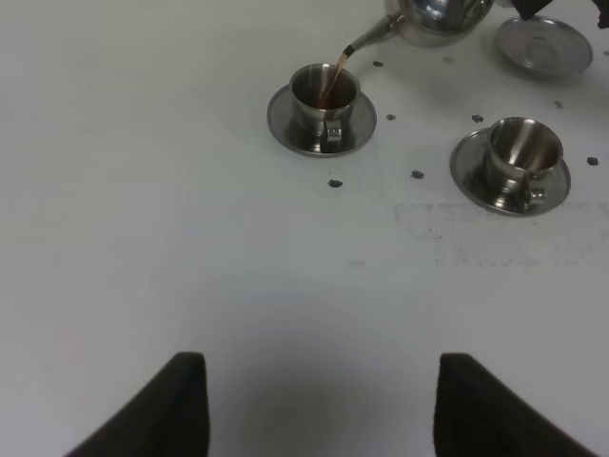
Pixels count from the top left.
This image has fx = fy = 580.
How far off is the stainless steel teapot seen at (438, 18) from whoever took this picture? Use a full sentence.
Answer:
Along the camera's viewing axis, the stainless steel teapot seen at (438, 18) is 45.0 centimeters out.
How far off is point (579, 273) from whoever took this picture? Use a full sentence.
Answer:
Along the camera's viewing axis, point (579, 273) is 44.5 centimeters out.
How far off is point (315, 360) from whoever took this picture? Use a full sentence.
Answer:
Along the camera's viewing axis, point (315, 360) is 39.0 centimeters out.
